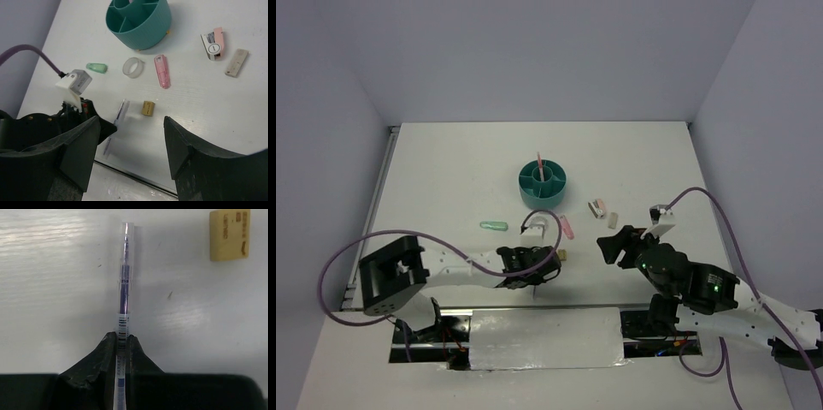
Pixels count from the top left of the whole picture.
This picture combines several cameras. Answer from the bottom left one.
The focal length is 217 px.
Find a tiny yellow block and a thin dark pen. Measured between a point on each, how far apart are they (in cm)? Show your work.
Tiny yellow block: at (229, 233), depth: about 13.5 cm
Thin dark pen: at (124, 281), depth: about 14.0 cm
Difference across the image: about 7.3 cm
Depth difference = 14.0 - 13.5 = 0.5 cm
Straight-line distance = sqrt(difference across the image^2 + depth difference^2) = sqrt(7.3^2 + 0.5^2) = 7.3 cm
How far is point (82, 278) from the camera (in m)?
0.14
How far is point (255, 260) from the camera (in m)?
0.15
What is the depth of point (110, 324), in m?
0.15
